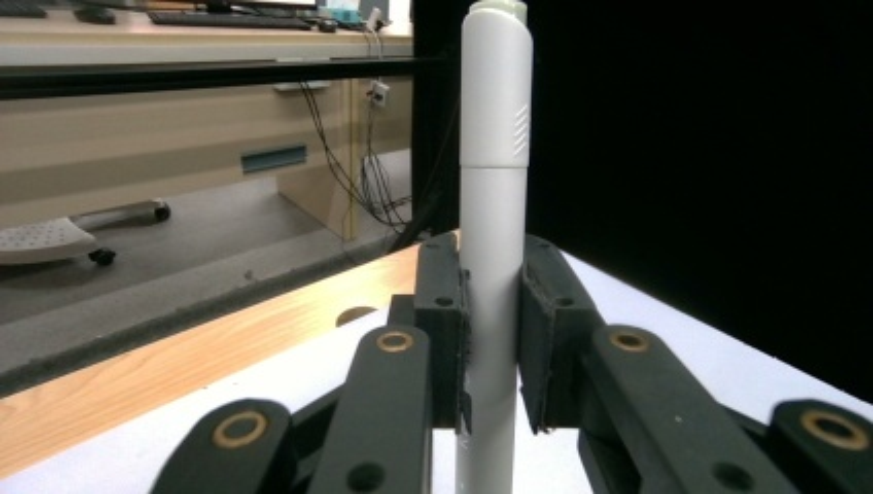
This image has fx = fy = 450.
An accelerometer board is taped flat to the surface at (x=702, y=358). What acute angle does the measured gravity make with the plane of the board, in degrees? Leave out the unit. 90
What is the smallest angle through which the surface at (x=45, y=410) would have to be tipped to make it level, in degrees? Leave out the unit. 3
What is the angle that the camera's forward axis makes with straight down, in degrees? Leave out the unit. 62
